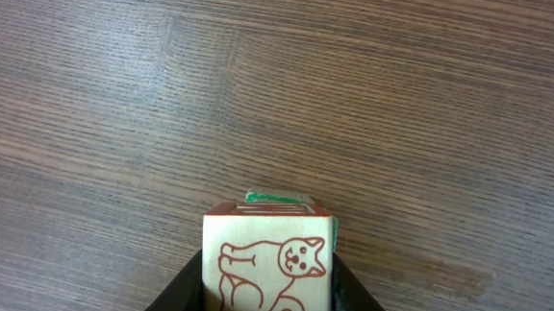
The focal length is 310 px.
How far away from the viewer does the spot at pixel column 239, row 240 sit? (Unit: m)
0.078
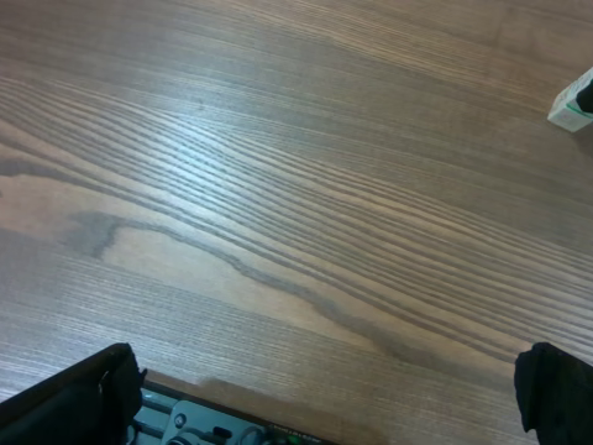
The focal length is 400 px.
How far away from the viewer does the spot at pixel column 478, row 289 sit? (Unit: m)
0.349
